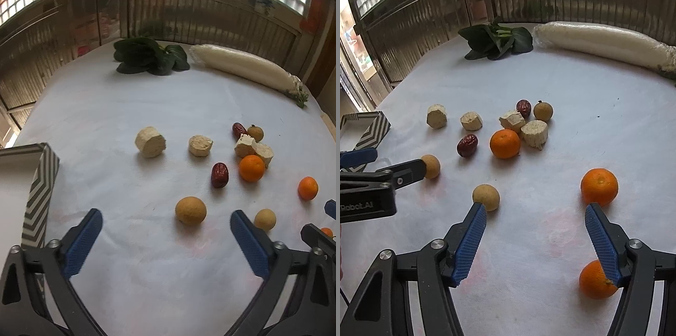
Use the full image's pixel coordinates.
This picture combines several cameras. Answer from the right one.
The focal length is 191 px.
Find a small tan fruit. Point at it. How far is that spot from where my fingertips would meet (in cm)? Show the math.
Where the fingertips would meet: pixel (534, 210), depth ≈ 12.9 cm
Small tan fruit: pixel (486, 197), depth ≈ 15.9 cm
Ahead = object depth − fingertip depth = 15.9 − 12.9 = 3.0 cm
Right of the fingertips ≈ -4.1 cm
Down from the fingertips ≈ -0.2 cm
Straight-line distance = √(ahead² + right² + down²) = √(3.0² + (-4.1)² + (-0.2)²) = 5.1 cm
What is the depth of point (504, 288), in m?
0.129
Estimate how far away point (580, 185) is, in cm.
16.5
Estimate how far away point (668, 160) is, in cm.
18.1
